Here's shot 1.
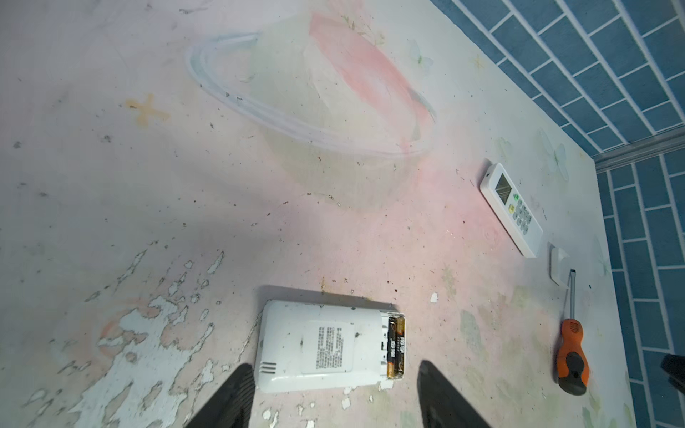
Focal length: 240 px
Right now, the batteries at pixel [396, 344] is 13 cm from the gripper tips.
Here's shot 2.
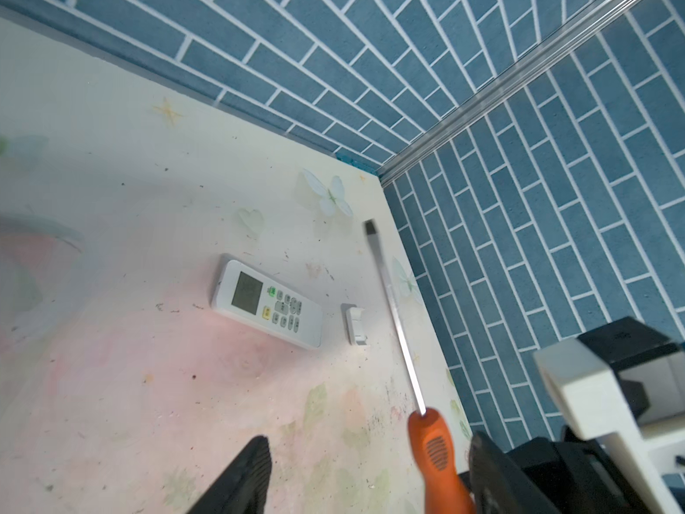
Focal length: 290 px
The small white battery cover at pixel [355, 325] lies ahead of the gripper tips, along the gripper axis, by 30 cm.
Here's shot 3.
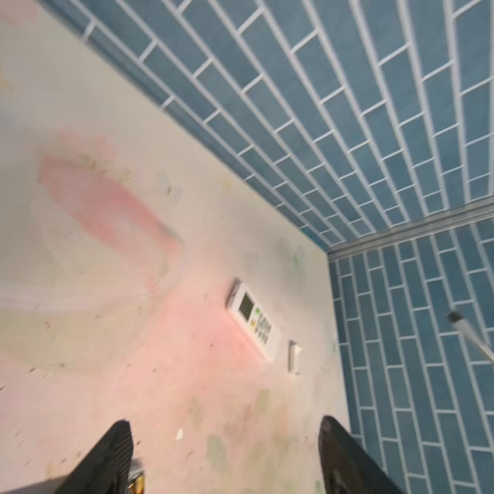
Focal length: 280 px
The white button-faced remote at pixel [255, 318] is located 35 cm from the end effector's fingertips.
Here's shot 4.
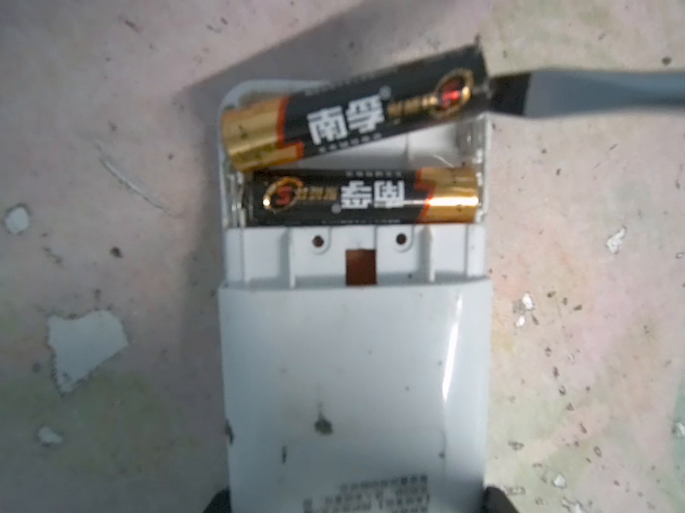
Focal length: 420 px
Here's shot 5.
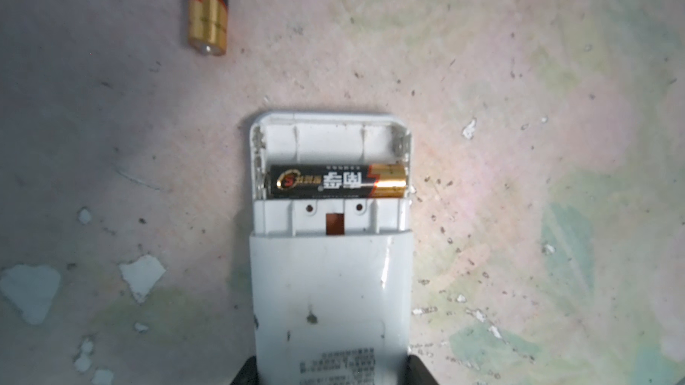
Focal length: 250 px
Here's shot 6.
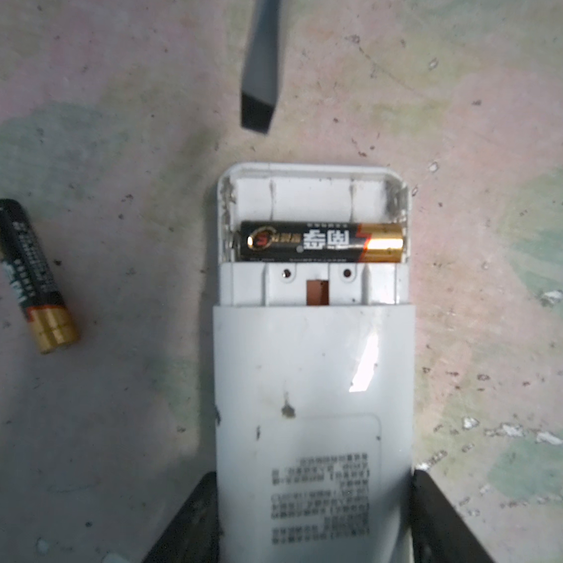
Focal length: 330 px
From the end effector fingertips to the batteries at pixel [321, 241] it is 6 cm.
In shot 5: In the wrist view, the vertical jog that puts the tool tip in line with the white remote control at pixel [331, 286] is 3 cm up.
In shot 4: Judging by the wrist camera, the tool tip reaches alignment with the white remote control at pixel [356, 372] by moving up.
